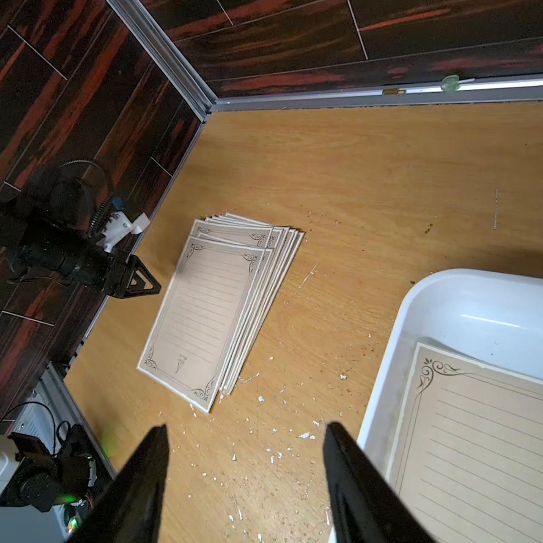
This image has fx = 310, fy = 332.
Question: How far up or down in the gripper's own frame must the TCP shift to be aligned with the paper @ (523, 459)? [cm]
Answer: The gripper should go 17.2 centimetres down.

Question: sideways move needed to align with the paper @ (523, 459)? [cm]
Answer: About 24.6 centimetres right, I think.

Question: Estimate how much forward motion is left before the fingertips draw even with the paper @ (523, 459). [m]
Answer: Close to 0.108 metres.

